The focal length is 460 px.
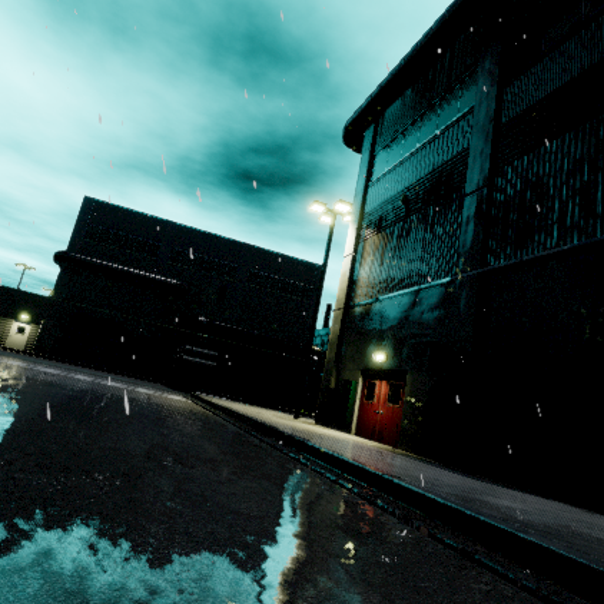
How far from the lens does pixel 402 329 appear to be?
1553 cm

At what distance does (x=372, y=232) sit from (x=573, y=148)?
30.2ft

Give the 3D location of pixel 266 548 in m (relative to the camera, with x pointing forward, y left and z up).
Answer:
(3.04, 0.24, -1.57)

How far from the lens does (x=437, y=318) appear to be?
45.9ft

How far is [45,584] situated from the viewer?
73.2 inches

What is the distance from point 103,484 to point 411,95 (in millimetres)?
19694

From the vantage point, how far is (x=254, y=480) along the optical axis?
528 centimetres

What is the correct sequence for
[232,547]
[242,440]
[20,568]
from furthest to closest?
[242,440]
[232,547]
[20,568]

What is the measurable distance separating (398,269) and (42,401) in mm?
12337

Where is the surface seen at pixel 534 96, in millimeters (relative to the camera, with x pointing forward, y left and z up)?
(12398, -6036, 5450)

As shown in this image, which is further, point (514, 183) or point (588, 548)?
point (514, 183)

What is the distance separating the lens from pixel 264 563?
2767 millimetres

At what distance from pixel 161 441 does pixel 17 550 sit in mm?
4531

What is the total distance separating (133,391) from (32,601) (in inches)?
683

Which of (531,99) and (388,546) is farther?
(531,99)

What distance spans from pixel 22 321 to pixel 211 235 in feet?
61.5

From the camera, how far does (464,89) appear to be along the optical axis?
15848 mm

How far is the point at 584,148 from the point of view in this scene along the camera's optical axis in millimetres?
10553

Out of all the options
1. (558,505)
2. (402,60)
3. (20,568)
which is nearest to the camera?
(20,568)

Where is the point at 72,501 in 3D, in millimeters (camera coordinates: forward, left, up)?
(2958, 1520, -1303)

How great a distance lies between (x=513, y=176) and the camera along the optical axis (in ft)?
40.8

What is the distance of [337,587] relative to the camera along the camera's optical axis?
8.83 ft

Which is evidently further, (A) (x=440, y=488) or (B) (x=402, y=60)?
(B) (x=402, y=60)
